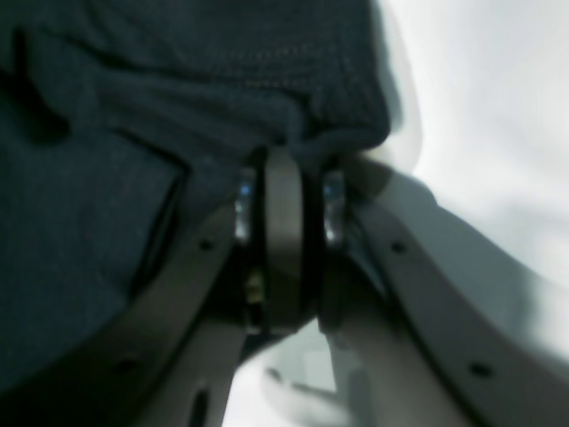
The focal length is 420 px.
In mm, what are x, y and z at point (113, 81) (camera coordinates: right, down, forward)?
(-58, -45, 147)

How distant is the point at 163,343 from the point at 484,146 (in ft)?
0.287

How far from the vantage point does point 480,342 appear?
0.060 m

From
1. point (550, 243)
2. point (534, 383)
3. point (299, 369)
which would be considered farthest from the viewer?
point (299, 369)

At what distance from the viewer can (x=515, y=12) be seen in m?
0.097

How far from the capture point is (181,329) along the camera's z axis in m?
0.065

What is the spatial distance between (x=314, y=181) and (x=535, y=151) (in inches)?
2.11

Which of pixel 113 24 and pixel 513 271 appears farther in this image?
pixel 113 24

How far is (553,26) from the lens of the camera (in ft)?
0.308

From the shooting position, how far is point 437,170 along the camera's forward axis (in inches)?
4.32

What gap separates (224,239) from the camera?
0.089 metres

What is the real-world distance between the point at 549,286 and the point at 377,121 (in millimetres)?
59

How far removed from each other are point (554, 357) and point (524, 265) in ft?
0.079

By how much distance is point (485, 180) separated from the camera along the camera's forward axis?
0.343ft

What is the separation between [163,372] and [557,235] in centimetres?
9.3

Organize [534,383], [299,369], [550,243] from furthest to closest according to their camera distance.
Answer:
[299,369], [550,243], [534,383]

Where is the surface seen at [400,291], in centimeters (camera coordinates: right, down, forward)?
(2.0, 1.3, 7.0)

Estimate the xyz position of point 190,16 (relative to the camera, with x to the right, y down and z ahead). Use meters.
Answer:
(-0.029, -0.061, 0.131)

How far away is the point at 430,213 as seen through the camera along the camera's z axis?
0.368 ft

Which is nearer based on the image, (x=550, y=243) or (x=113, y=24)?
(x=550, y=243)

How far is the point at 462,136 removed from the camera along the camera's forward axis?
0.106 m

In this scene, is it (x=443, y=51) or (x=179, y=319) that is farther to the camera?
(x=443, y=51)

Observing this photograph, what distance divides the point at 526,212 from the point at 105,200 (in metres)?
0.133
